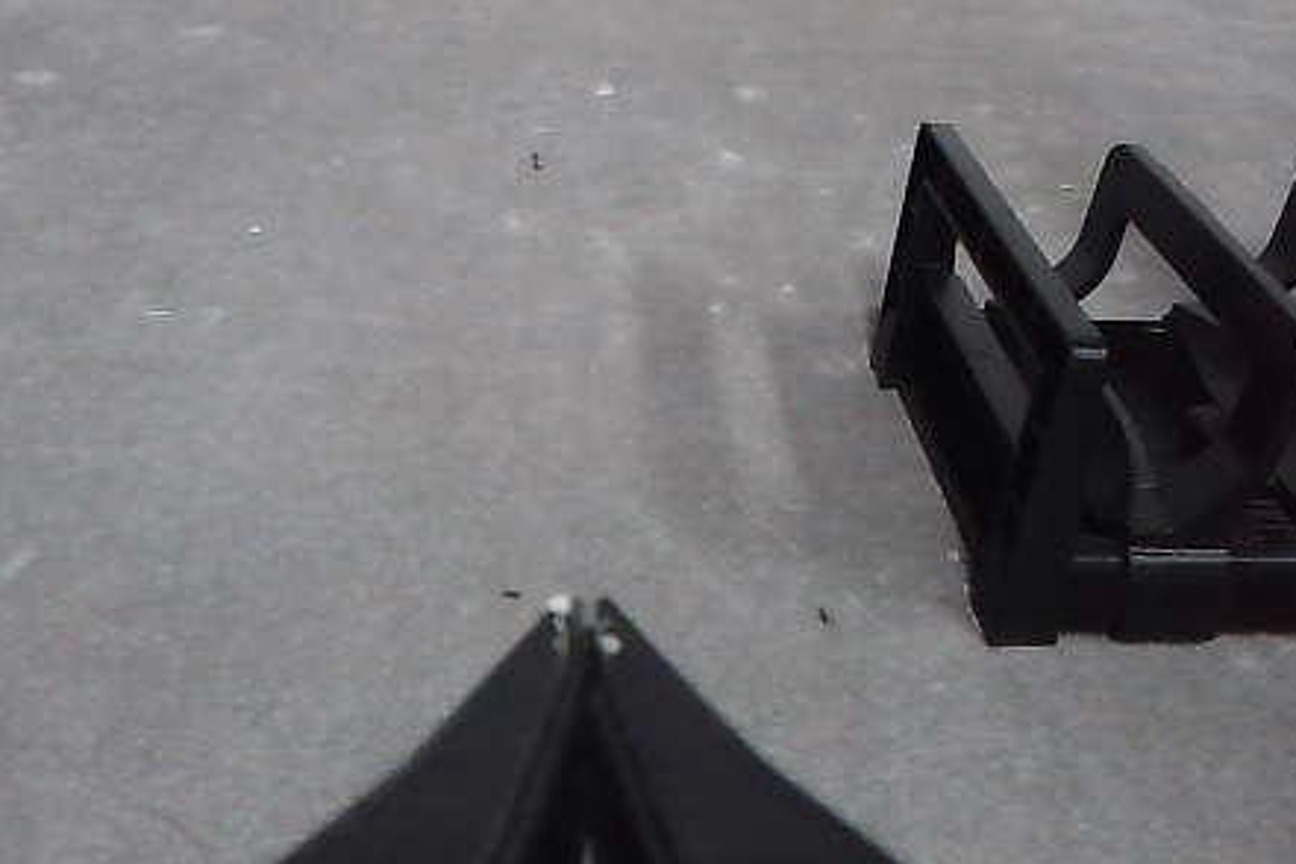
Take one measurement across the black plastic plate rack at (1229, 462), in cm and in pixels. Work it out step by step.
Physical span: about 10.9 cm
Edges: (1185, 189), (1185, 639)
Apparent span = 639 - 189 = 450 px
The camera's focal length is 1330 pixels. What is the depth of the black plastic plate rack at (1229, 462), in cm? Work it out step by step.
Depth = focal length * physical span / apparent span = 1330 * 10.9 / 450 = 32.2 cm
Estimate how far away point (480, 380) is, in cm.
38.5
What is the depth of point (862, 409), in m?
0.383
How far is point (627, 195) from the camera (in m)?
0.493
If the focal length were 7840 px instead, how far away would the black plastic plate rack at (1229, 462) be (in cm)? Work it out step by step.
Depth = focal length * physical span / apparent span = 7840 * 10.9 / 450 = 189.9 cm
